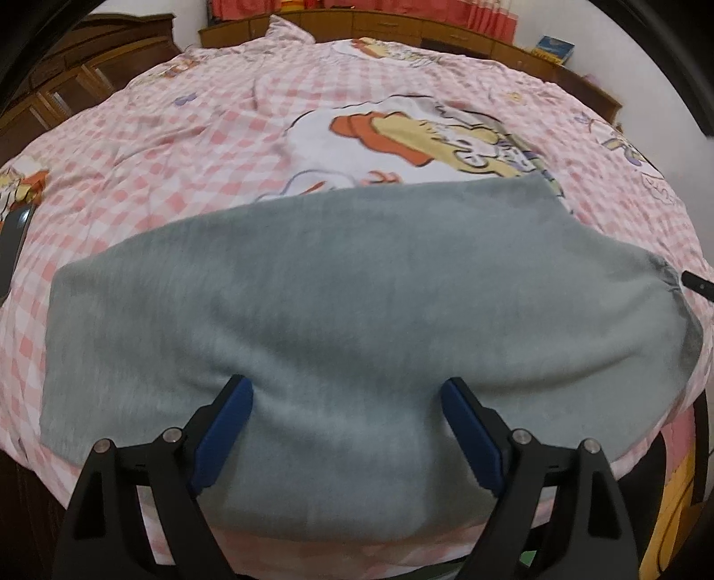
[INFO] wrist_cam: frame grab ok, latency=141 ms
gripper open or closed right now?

Open

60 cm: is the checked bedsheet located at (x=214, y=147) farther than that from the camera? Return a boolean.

False

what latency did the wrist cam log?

141 ms

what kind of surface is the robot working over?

A bed

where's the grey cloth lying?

The grey cloth is on top of the pink and white checked bedsheet.

